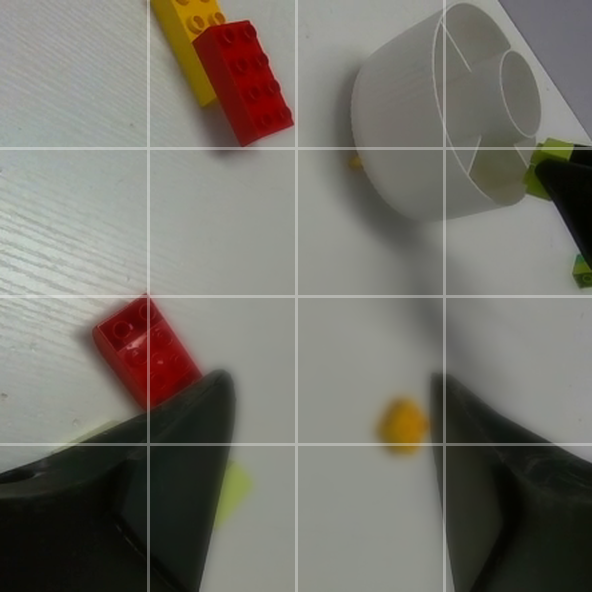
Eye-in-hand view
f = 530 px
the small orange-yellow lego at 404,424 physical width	1.5 inches
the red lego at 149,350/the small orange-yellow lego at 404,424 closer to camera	the red lego
